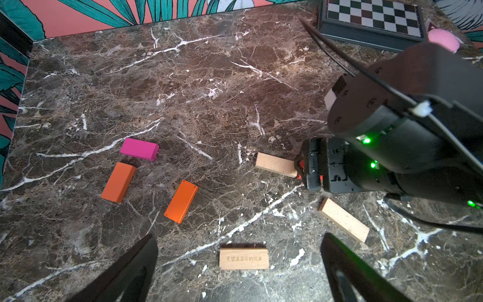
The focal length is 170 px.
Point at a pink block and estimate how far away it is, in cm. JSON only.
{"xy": [136, 148], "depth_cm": 30.9}
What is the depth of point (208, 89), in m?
0.377
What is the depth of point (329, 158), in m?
0.212
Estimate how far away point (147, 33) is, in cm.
43.4
